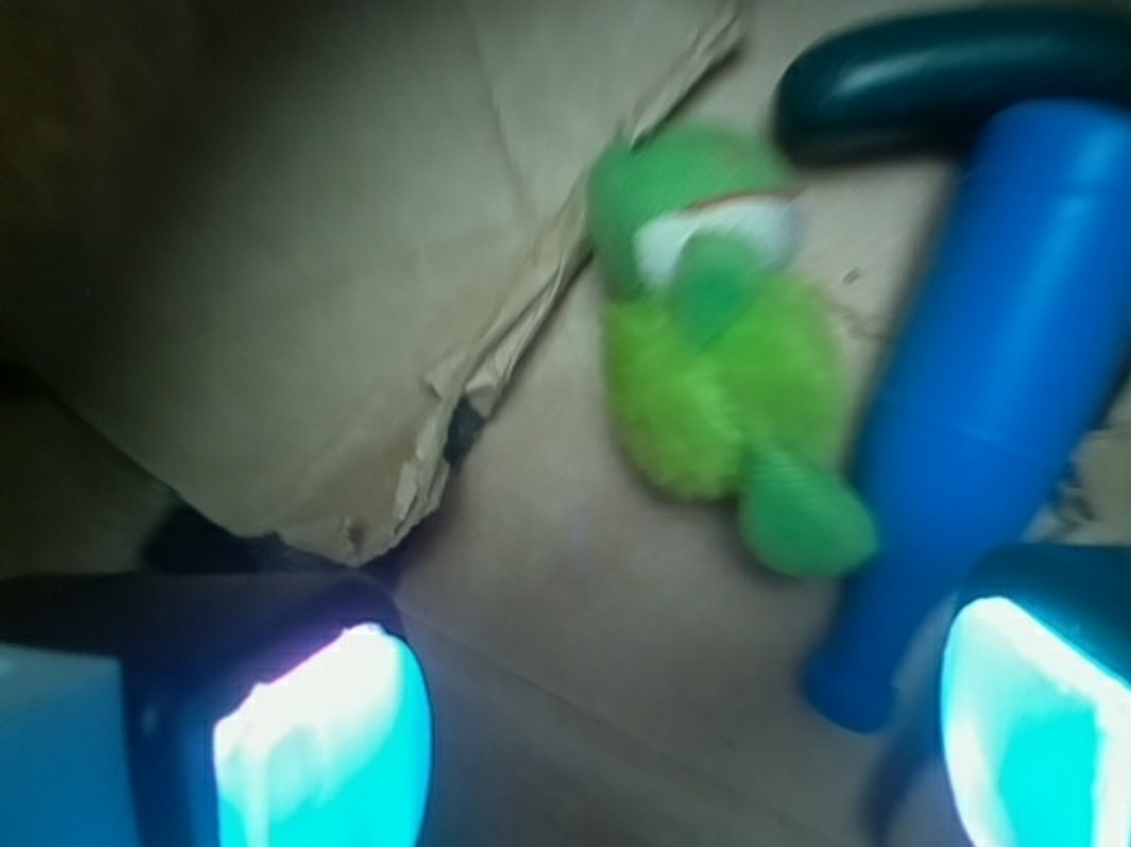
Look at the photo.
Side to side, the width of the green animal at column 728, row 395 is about 3.5cm.
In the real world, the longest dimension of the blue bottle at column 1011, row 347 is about 10.8cm.
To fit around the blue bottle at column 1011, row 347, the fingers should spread 3.1cm.
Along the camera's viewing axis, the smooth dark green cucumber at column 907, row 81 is 11.8cm out.
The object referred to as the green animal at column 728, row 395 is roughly 6.8cm long.
